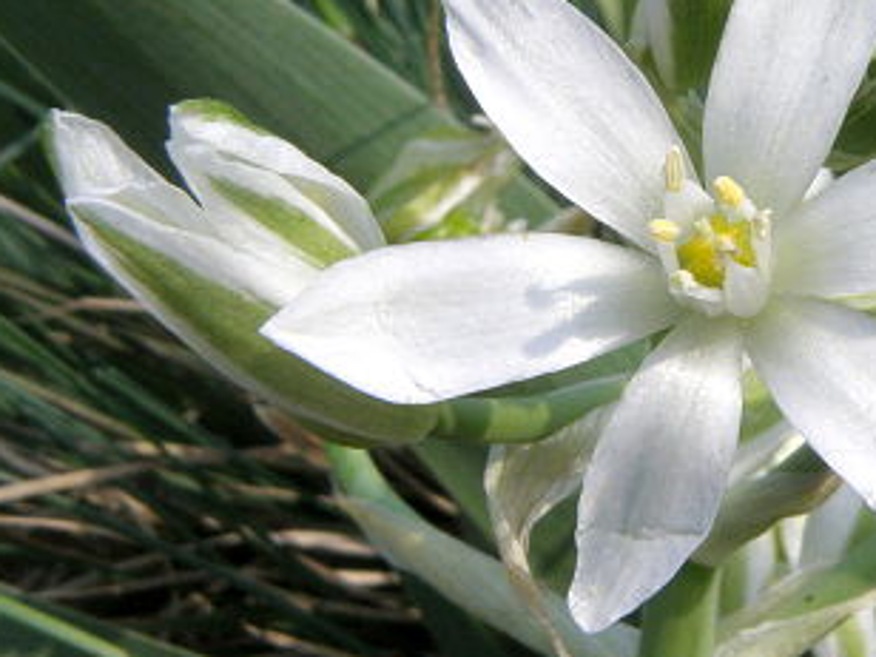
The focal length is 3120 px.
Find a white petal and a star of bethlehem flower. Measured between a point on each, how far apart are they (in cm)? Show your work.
White petal: at (470, 314), depth ≈ 14.5 cm
Star of bethlehem flower: at (715, 257), depth ≈ 15.1 cm
Gap across the image ≈ 1.2 cm
Depth gap = 15.1 − 14.5 = 0.6 cm
Distance = √(gap across the image² + depth gap²) = √(1.2² + 0.6²) = 1.3 cm
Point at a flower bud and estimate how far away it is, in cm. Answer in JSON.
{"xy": [226, 251], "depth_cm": 14.9}
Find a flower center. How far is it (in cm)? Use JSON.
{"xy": [712, 243], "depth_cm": 15.1}
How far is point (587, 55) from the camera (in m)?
0.151
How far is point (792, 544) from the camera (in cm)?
18.9
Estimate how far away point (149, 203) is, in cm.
15.0
